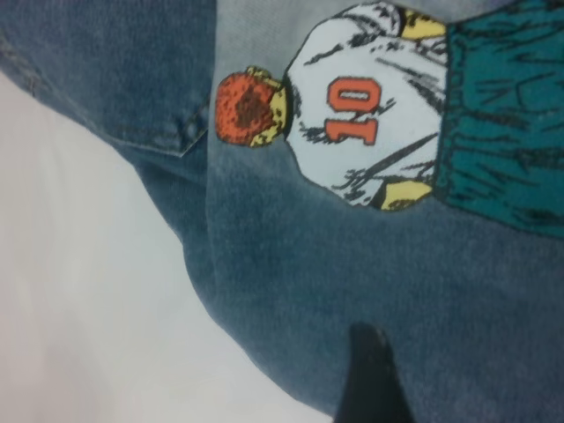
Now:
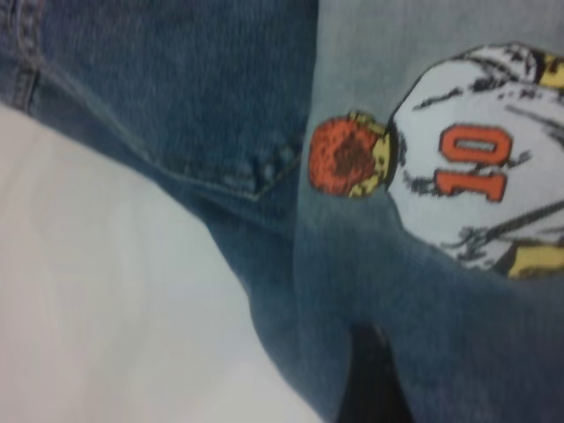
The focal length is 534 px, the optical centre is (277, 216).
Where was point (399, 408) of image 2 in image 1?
on the gripper
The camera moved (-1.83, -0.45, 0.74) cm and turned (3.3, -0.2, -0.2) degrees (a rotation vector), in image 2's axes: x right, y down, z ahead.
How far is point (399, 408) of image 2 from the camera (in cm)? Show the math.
Match in image 1: it moves with the camera, so can't triangulate
Depth by eye ≈ 8.8 cm
